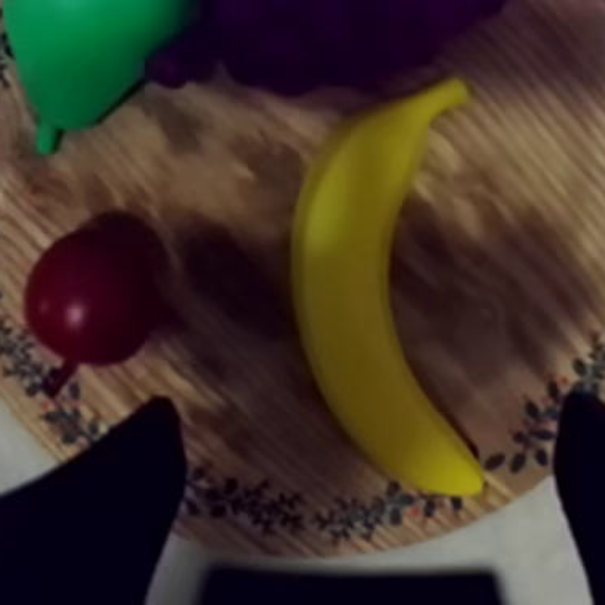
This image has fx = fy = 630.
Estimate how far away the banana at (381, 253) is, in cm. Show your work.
Physical span ≈ 12.4 cm
Opposite edges: (376, 108), (390, 476)
Span in pixels = √((390 − 376)² + (476 − 108)²) = 368 px
Depth = focal length × physical span / span in pixels = 630 × 12.4 / 368 = 21.2 cm
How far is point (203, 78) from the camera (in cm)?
21.0
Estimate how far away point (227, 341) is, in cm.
22.7
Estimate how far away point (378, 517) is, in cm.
23.7
